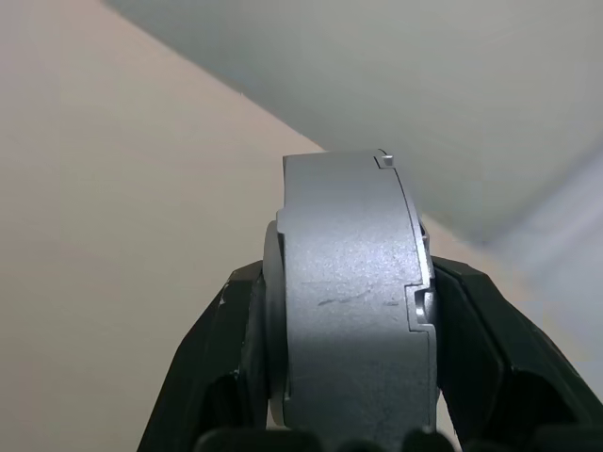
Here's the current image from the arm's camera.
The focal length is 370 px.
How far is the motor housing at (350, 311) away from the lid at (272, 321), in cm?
approx. 1.7 cm
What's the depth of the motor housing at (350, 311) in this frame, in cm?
approx. 7.4 cm
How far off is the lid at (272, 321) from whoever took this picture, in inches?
approx. 3.2 in
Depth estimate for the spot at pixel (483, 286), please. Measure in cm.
approx. 7.4 cm
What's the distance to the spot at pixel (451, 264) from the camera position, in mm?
approx. 85 mm
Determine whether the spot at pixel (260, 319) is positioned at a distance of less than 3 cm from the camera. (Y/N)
N
